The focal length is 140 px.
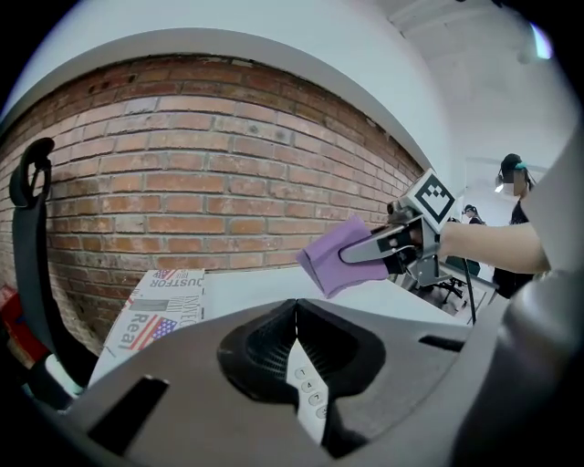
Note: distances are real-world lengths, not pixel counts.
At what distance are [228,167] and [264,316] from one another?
40.0 cm

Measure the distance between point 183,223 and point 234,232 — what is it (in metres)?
0.153

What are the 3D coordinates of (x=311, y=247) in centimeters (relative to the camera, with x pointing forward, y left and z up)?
(21.0, -2.8, -2.4)

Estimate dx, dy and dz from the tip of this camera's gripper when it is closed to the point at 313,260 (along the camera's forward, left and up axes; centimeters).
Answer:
(9.6, -2.3, 1.1)

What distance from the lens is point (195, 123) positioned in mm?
276

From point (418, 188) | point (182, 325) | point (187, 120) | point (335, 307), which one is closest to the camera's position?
point (335, 307)

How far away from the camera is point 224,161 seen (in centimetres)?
34.3

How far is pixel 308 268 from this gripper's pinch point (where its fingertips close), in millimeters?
112

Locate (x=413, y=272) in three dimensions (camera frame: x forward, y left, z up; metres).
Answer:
(0.164, -0.181, -0.060)

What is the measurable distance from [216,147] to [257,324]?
43.3cm

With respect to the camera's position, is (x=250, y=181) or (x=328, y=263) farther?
(x=250, y=181)

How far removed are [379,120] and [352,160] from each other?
25.9cm

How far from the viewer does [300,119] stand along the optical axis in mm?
396

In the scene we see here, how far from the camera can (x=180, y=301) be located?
0.218 m

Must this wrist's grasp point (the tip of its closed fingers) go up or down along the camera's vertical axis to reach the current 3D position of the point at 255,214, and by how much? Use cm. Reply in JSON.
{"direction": "up", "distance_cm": 10.8}

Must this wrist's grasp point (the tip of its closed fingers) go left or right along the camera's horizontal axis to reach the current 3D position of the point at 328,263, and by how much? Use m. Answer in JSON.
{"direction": "right", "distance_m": 0.047}

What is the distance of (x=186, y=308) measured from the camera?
8.09 inches

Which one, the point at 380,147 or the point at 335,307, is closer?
the point at 335,307

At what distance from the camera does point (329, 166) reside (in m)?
0.492

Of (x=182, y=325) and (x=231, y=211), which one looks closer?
(x=182, y=325)

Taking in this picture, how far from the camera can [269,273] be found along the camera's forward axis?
0.459m

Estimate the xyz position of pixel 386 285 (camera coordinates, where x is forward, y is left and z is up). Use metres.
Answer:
(0.435, -0.343, -0.195)

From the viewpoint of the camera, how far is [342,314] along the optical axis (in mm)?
78

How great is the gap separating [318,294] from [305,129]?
1.773 feet

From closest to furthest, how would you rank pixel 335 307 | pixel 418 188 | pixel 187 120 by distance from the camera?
pixel 335 307 < pixel 418 188 < pixel 187 120

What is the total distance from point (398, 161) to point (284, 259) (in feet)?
3.011

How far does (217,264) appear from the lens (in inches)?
15.83
